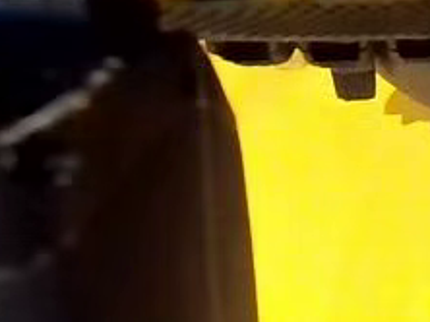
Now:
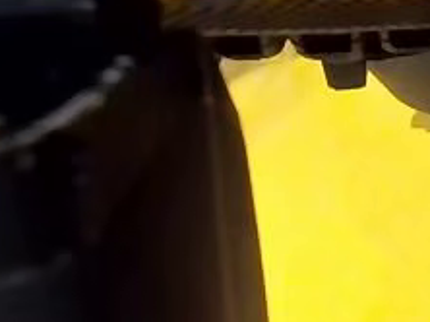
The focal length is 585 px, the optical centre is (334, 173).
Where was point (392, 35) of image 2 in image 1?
on the gripper
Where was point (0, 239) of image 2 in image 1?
on the gripper
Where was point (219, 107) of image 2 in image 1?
on the gripper
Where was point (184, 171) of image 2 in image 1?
on the gripper
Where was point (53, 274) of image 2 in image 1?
on the gripper
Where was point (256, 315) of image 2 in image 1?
on the gripper
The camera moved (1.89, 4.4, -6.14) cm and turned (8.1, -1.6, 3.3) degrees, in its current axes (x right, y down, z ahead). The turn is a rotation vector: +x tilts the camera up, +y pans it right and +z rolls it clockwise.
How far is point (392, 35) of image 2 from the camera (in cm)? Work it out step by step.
Same point in image 1: it moves with the camera, so can't triangulate
Estimated depth ~ 8.3 cm
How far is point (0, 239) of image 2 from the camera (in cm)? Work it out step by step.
Same point in image 1: it moves with the camera, so can't triangulate
Estimated depth ~ 4.3 cm
